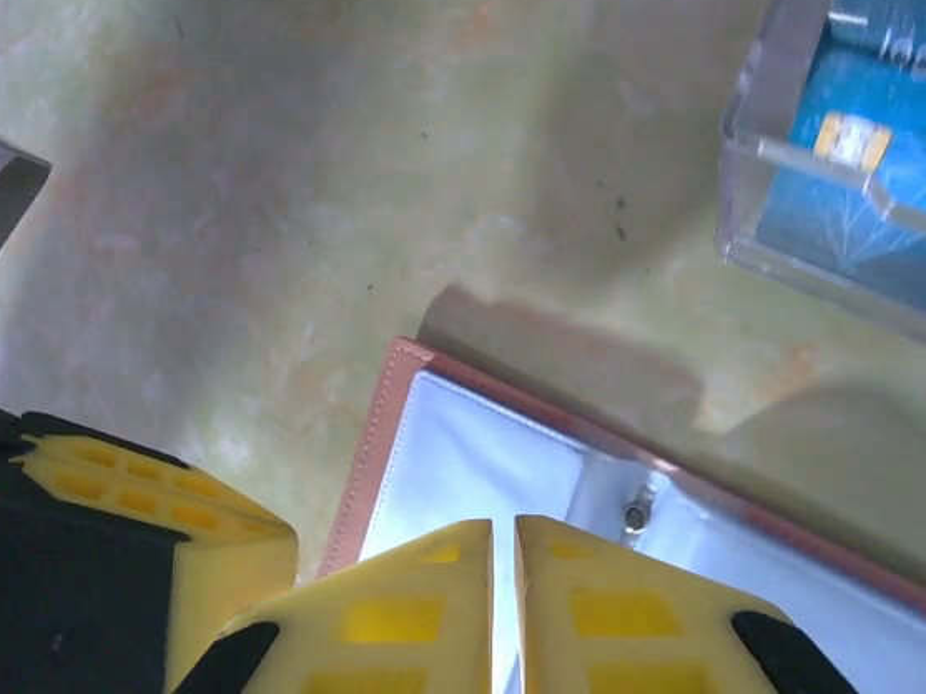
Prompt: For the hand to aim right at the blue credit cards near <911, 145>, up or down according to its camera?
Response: Up.

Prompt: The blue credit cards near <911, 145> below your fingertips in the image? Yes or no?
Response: No.

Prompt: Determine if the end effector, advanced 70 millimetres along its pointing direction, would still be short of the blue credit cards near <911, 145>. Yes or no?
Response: No.

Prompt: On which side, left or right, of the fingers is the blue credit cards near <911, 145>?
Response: Right.

